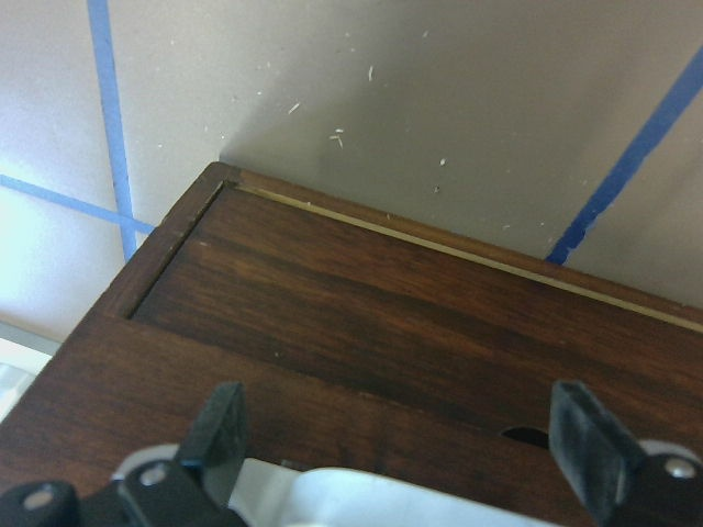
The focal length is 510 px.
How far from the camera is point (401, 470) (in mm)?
161

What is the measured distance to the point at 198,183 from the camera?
25.0 cm

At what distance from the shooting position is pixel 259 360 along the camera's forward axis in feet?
0.593

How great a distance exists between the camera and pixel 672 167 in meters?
0.214

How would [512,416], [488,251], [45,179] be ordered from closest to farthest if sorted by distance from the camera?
1. [512,416]
2. [488,251]
3. [45,179]

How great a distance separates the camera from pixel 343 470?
5.94 inches

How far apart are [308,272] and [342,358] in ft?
0.148

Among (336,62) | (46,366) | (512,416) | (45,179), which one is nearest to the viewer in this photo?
(46,366)

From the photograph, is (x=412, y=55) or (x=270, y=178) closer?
(x=412, y=55)

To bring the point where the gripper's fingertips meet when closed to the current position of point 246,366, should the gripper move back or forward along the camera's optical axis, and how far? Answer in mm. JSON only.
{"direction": "forward", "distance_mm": 20}

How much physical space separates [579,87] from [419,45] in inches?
2.55

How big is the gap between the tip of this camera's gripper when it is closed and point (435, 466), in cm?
2.9

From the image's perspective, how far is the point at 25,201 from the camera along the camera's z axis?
33.1 centimetres

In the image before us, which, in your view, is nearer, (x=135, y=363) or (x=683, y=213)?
(x=135, y=363)

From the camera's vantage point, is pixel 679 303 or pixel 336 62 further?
pixel 679 303

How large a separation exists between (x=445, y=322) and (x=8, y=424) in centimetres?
16.0

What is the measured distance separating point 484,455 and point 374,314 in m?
0.073

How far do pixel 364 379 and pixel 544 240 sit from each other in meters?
0.121

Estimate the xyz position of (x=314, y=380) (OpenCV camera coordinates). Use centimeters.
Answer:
(-1.6, 4.1, 17.8)

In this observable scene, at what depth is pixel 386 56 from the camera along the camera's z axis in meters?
0.210

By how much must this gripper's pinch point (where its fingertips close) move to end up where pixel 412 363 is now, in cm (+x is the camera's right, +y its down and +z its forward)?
(0.9, 0.2, 4.5)

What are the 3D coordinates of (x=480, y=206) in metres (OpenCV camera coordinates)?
(0.058, -0.027, 0.250)

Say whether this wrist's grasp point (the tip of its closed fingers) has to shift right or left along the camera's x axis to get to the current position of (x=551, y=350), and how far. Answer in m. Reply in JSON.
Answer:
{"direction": "right", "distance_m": 0.072}

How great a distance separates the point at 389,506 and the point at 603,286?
166mm

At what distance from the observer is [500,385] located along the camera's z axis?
8.06 inches

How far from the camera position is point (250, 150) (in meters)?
0.260

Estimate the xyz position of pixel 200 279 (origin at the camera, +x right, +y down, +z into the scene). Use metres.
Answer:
(-0.066, 0.007, 0.212)
